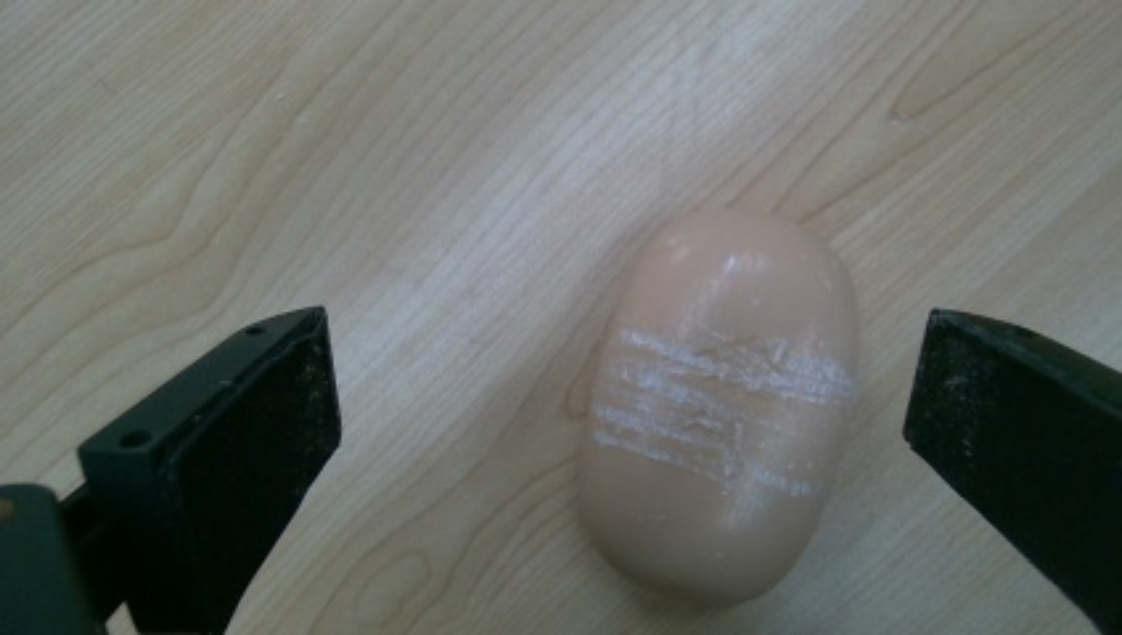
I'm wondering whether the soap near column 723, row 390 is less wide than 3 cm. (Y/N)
N.
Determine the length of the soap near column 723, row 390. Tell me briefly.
The estimated length of the soap near column 723, row 390 is 9.0 cm.
